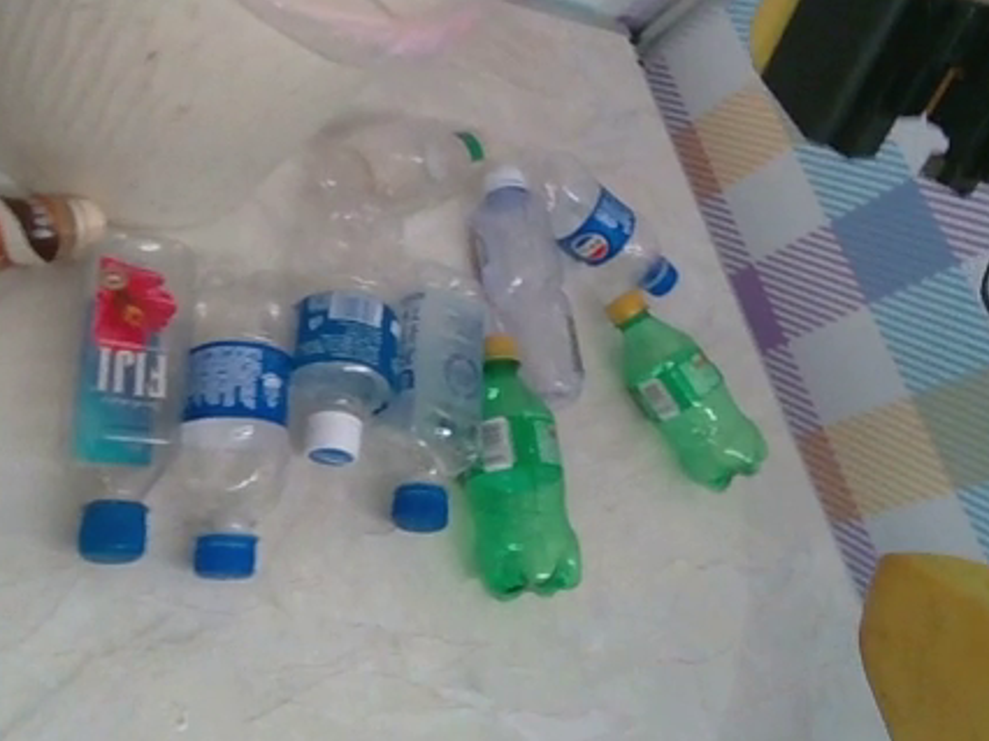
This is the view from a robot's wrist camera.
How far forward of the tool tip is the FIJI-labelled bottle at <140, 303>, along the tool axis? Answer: 13in
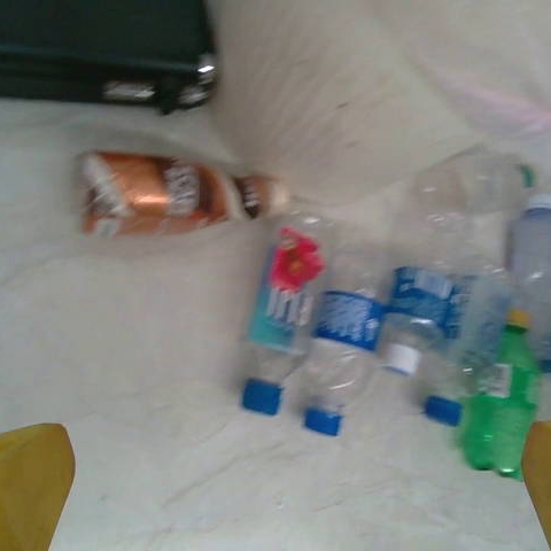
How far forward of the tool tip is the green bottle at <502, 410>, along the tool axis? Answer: 10in
